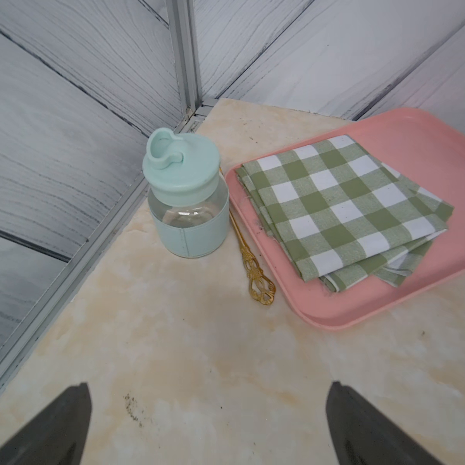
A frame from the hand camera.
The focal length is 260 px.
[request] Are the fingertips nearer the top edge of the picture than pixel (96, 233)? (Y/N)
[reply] N.
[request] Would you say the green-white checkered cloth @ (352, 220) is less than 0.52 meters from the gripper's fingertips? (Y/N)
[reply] Y.
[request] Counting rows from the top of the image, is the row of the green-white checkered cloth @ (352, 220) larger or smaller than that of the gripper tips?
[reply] Smaller.
